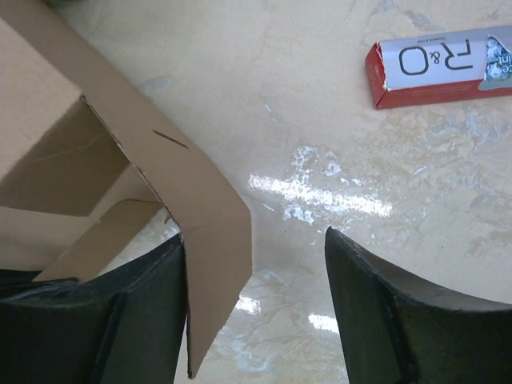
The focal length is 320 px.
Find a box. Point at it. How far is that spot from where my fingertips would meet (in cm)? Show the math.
Where the fingertips would meet: at (259, 234), depth ≈ 14.9 cm
Box: at (466, 64), depth ≈ 26.6 cm
Forward = object depth - fingertip depth = 26.6 - 14.9 = 11.7 cm
Right of the fingertips ≈ 17.6 cm
Down from the fingertips ≈ -13.1 cm
Total distance = sqrt(forward^2 + right^2 + down^2) = sqrt(11.7^2 + 17.6^2 + (-13.1)^2) = 24.9 cm
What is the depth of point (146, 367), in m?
0.086
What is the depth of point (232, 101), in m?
0.315
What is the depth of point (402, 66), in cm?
26.9
